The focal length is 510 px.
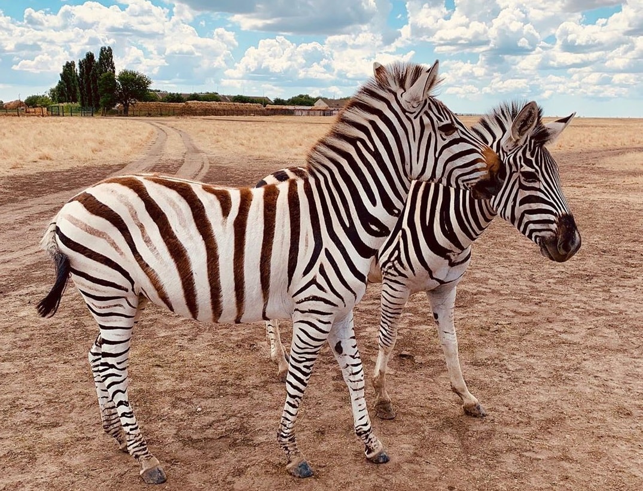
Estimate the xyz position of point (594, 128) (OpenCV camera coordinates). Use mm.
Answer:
(34060, -14608, 63938)

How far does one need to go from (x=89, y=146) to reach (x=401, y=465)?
27367mm

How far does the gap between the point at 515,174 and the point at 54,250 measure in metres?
3.33

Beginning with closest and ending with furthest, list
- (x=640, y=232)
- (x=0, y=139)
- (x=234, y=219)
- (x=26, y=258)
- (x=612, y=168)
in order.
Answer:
(x=234, y=219), (x=26, y=258), (x=640, y=232), (x=612, y=168), (x=0, y=139)

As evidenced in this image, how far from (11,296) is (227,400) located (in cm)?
427

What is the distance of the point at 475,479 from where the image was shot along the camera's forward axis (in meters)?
3.81

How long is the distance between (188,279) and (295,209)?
0.89m

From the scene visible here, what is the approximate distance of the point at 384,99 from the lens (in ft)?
11.7

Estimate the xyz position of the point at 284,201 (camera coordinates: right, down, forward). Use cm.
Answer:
(-26, -32, 366)

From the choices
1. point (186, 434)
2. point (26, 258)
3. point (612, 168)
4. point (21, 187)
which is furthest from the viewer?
point (612, 168)

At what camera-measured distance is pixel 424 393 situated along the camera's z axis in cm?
510

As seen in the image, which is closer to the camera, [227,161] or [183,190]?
[183,190]

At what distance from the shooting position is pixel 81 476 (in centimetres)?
378

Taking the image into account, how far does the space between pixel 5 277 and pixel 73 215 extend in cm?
562

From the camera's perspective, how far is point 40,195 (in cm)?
1477

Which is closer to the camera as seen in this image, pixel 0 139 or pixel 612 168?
pixel 612 168

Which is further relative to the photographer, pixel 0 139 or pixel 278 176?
pixel 0 139

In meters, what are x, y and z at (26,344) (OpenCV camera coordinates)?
(-3.37, 1.13, 5.86)

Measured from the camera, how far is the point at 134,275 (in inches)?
139

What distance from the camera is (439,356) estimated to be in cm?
588

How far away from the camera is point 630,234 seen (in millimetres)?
11469

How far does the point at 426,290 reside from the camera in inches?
185

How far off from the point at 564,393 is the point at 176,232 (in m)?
4.04
